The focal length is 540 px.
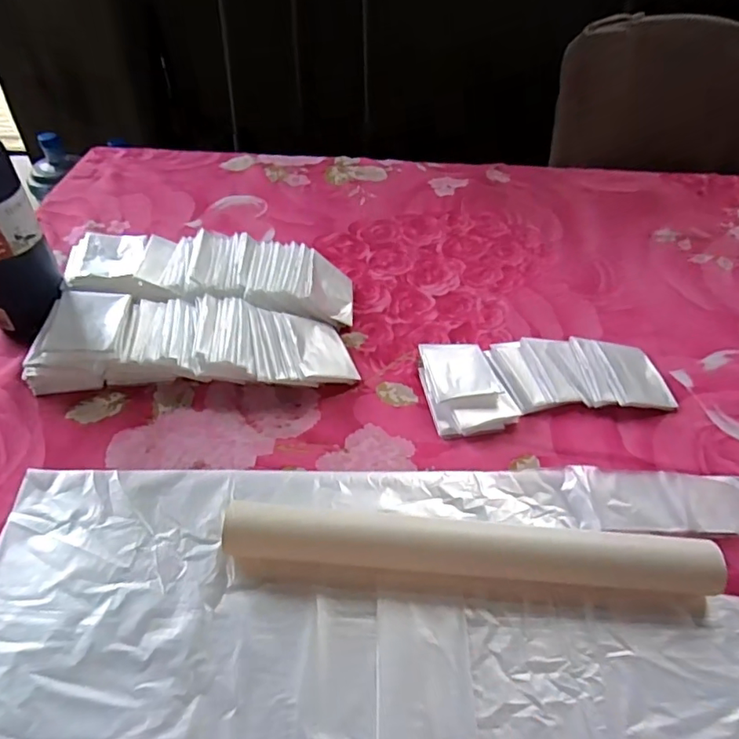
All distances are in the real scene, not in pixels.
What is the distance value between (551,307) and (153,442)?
0.448 metres

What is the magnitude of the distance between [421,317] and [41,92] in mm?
1421

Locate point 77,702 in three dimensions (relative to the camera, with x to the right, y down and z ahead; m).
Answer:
(-0.186, 0.212, 0.346)

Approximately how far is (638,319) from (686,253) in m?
0.165

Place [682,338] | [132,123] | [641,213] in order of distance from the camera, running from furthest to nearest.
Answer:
1. [132,123]
2. [641,213]
3. [682,338]

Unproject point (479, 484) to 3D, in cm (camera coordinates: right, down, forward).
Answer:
(9.4, 9.8, 46.5)

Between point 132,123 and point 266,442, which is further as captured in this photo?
point 132,123

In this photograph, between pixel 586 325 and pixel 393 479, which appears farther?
pixel 586 325

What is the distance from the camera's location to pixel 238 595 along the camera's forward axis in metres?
0.392

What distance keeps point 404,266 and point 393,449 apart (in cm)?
26.8

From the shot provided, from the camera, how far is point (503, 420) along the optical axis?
507 mm

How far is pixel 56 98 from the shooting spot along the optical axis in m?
1.453

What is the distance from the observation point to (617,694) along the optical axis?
0.361 m

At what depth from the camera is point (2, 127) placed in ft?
5.427

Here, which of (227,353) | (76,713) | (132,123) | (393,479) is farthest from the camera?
(132,123)

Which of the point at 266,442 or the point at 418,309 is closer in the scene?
the point at 266,442

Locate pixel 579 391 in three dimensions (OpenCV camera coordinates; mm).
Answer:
(205, 21, 530)

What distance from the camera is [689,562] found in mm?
392

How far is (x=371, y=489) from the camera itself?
0.452 m

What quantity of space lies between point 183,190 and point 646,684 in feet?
2.496

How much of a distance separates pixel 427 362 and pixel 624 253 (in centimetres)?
35.3

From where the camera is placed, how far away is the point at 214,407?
0.510 meters

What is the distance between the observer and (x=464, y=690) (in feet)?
1.179
